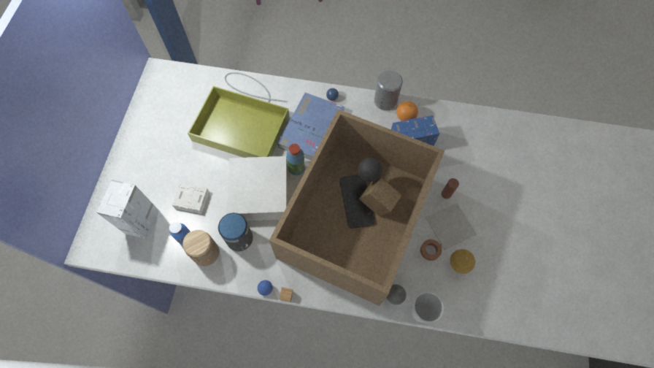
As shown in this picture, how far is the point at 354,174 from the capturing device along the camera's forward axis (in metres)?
1.306

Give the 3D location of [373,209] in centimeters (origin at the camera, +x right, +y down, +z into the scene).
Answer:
(12.8, 7.0, 123.7)

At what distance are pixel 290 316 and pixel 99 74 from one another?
1271mm

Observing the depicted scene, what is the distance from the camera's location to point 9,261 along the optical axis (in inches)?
82.37

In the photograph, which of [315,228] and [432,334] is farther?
[432,334]

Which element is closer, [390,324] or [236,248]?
[236,248]

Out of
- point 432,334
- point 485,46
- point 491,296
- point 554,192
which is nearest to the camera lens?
point 491,296

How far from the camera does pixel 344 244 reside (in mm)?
1220

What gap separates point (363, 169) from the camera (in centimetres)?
118.1

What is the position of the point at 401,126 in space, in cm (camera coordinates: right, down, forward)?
(21.3, -16.5, 129.0)

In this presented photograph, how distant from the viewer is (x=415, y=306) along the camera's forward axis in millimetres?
1155

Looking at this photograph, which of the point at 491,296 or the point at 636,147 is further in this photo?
the point at 636,147

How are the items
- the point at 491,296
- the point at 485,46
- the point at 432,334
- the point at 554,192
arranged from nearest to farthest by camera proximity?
the point at 491,296 < the point at 554,192 < the point at 432,334 < the point at 485,46

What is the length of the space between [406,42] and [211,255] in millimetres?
1962

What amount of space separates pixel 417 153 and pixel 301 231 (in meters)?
0.378

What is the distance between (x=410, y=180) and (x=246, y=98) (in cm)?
55.4

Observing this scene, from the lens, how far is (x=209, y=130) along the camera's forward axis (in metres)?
1.361

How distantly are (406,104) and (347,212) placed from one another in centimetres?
37.6

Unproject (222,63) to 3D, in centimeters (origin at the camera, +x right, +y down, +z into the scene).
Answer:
(-60.0, -69.2, 256.8)

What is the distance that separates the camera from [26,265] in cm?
208.6

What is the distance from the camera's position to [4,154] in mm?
935

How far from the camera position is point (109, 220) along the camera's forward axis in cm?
112.4

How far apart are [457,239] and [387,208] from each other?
220mm
